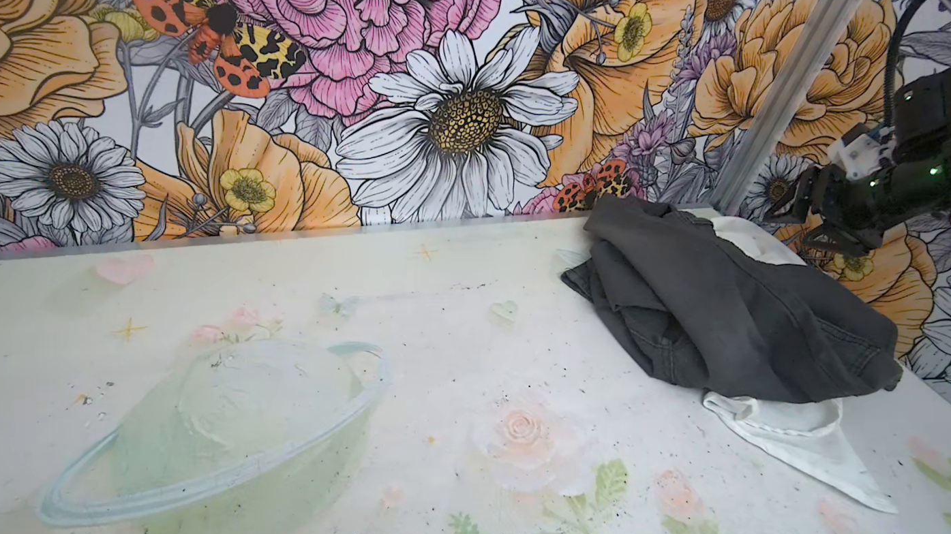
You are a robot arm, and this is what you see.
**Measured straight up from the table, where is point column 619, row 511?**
Approx. 0.0 inches.

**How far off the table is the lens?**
Approx. 14.3 inches.

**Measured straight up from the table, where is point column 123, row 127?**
Approx. 4.4 inches.

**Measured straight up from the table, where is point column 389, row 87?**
Approx. 6.4 inches.

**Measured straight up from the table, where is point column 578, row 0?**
Approx. 10.6 inches.

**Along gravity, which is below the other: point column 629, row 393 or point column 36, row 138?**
Point column 629, row 393.

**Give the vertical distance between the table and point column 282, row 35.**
Approx. 8.1 inches.

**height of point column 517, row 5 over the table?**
Approx. 10.1 inches.

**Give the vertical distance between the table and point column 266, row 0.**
Approx. 9.2 inches.

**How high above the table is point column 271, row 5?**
Approx. 9.1 inches.

